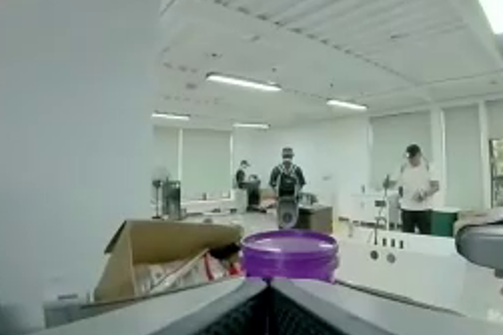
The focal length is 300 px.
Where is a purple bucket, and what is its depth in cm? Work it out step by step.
Pixel: (273, 253)
Edge pixels: (242, 251), (336, 257)
Size in the image = √((336 - 242)² + (257 - 251)²) = 94 px
Actual size ≈ 14.4 cm
Distance from the camera = focal length · actual size / size in the image = 300 · 14.4 / 94 = 46.0 cm
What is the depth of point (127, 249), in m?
0.92
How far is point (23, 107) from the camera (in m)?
1.16
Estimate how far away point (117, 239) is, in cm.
101.2
